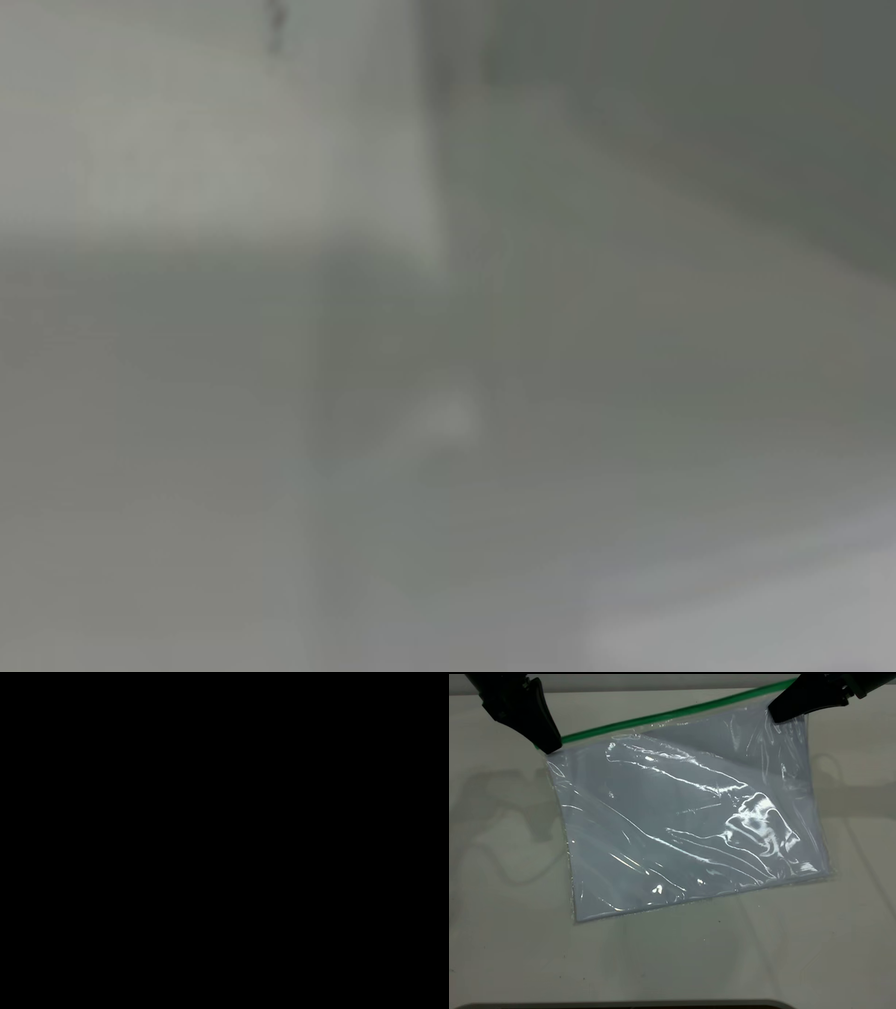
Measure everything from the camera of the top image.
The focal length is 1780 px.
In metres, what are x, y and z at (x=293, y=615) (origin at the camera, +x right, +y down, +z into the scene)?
(-0.020, 0.036, 0.236)

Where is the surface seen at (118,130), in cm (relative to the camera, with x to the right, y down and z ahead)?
(-4.2, -2.7, 22.9)

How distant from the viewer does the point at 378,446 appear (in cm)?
23.8

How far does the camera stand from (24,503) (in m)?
0.228

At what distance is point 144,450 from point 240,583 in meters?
0.021

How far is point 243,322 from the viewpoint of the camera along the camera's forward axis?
0.233 metres

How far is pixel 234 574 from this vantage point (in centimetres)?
23.5

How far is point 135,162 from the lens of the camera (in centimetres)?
22.9

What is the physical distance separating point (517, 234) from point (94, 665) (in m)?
0.078

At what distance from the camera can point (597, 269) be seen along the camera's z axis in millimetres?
243

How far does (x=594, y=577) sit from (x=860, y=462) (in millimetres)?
41

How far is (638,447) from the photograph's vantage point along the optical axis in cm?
24.6

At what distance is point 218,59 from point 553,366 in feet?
0.199

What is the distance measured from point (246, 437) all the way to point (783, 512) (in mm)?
75

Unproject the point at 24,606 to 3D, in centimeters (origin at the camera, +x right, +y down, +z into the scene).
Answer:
(-5.3, 3.4, 22.9)

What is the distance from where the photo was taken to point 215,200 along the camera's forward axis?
0.232m

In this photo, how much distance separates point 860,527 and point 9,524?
115 mm

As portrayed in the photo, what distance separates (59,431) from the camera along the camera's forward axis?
0.751ft
